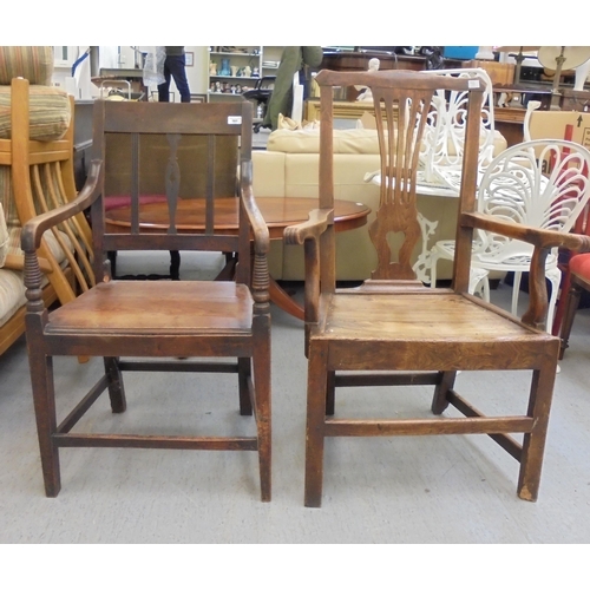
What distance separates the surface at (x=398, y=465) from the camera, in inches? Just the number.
88.6
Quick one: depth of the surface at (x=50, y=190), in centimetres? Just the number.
268.1
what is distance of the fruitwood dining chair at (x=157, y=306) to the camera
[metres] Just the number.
2.104
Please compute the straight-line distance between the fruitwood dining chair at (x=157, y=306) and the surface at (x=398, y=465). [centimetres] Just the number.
75.0
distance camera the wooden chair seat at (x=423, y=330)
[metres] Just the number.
2.039
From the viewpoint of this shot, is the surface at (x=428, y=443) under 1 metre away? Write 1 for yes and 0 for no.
0
